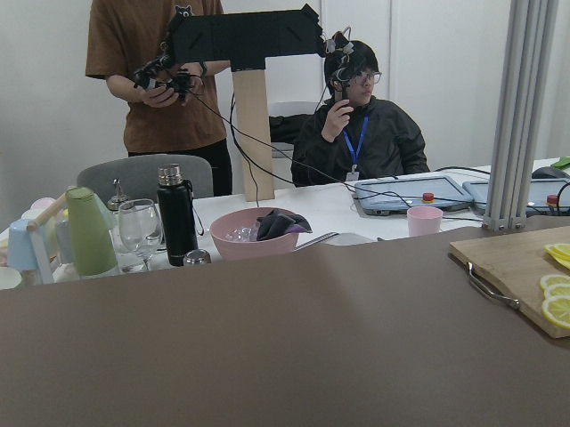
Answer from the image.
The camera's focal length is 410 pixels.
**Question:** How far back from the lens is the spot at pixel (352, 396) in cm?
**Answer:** Around 42.6 cm.

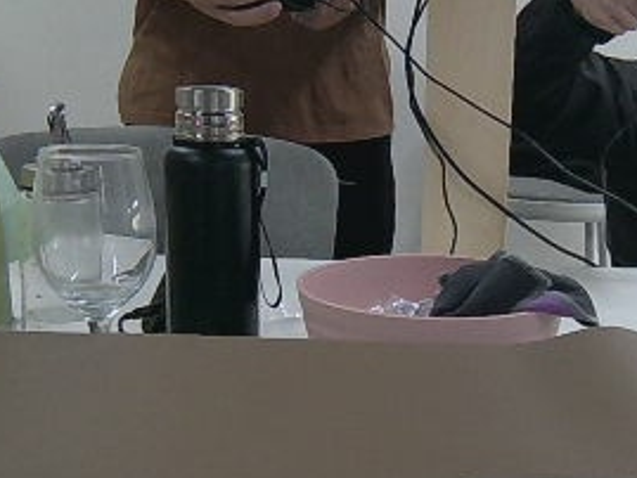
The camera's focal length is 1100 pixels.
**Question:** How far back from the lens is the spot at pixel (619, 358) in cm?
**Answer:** Around 58.0 cm.

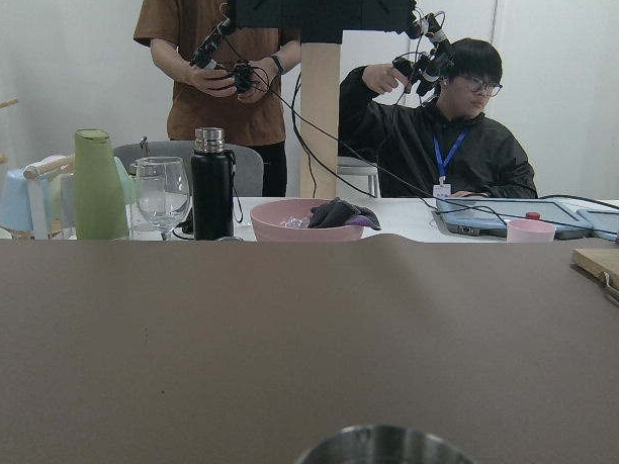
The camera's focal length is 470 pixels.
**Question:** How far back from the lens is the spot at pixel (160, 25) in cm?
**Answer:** Around 146.5 cm.

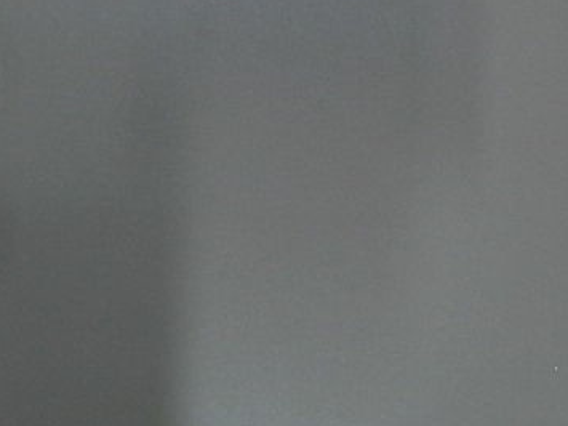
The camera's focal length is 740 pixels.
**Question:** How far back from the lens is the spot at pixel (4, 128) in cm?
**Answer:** Around 35.8 cm.

